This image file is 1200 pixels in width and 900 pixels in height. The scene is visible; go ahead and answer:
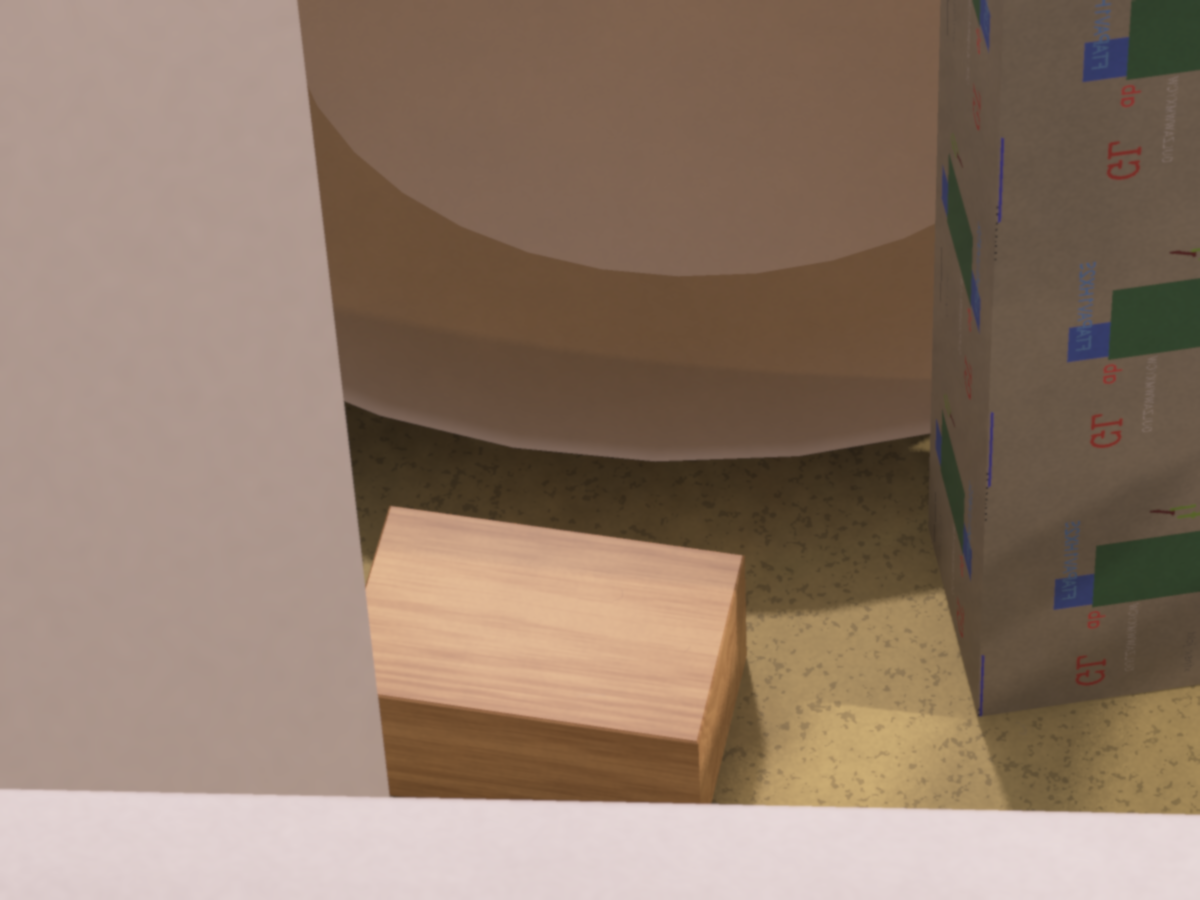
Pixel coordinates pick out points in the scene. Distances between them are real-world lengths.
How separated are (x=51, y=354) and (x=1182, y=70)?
0.638 feet

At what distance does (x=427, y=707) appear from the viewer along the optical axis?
72.1 centimetres

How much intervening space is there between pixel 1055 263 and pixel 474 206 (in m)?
0.167

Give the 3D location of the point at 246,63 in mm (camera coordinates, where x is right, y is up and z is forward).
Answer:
(-37, 40, 510)

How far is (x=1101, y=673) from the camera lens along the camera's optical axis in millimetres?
742

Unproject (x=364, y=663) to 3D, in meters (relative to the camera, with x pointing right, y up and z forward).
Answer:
(-0.029, -0.026, 0.596)

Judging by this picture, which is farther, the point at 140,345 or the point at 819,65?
the point at 819,65

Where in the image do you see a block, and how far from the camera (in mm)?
[552,662], 725 mm

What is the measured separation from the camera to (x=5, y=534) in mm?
519

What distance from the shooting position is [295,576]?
572mm

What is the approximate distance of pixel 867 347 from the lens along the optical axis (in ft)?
2.554

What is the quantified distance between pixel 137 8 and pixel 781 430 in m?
0.282

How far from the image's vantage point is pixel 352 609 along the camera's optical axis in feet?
1.924

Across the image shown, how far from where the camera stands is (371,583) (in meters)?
0.735

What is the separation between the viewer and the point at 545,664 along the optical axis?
2.376 ft

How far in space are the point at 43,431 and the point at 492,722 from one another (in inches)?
8.45

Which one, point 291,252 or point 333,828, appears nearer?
point 333,828

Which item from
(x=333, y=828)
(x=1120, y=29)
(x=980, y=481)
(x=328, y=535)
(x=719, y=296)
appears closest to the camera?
(x=333, y=828)
